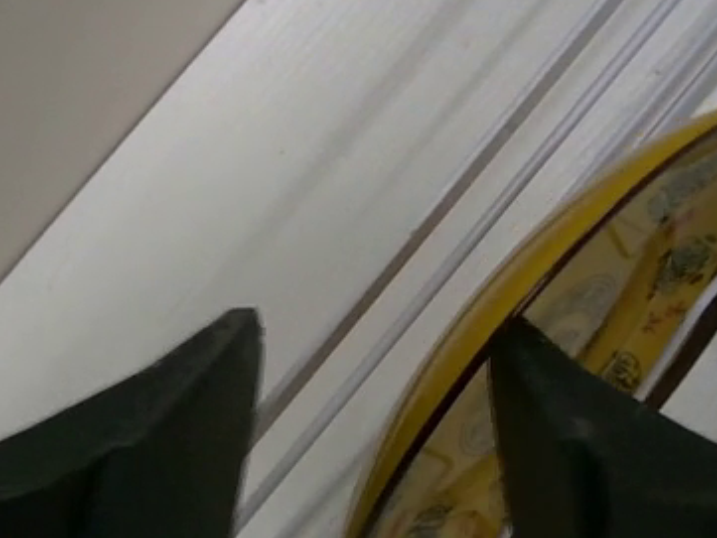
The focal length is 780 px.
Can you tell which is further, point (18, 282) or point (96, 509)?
point (18, 282)

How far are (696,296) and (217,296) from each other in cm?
16.1

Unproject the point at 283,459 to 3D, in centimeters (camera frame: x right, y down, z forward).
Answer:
(-2.5, 6.4, 26.6)

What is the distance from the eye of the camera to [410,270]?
0.27 metres

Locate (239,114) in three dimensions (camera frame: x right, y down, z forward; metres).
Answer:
(-0.044, -0.058, 0.292)

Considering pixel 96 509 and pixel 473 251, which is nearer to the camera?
pixel 96 509

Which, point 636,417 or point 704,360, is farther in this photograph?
point 704,360

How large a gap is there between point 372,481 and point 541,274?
0.04m

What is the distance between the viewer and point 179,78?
30.0cm

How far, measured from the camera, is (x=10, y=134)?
0.855 ft

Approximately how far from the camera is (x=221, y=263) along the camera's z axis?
0.932 ft

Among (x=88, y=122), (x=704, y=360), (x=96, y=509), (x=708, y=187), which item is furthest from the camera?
(x=88, y=122)

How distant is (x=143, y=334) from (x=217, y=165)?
0.220ft

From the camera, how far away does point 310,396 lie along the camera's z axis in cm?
26.8

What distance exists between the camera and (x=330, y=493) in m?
0.26

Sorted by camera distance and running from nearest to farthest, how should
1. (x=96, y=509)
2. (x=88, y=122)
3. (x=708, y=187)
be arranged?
1. (x=96, y=509)
2. (x=708, y=187)
3. (x=88, y=122)

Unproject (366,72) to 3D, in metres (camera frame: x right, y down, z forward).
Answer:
(0.003, -0.072, 0.283)

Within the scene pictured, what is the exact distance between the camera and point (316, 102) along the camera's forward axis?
0.29m

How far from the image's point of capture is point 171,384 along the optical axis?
107mm

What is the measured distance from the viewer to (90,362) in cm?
29.0

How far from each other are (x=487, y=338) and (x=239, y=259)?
0.17m

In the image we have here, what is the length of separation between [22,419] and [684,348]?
23.1cm

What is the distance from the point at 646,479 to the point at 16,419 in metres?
0.27
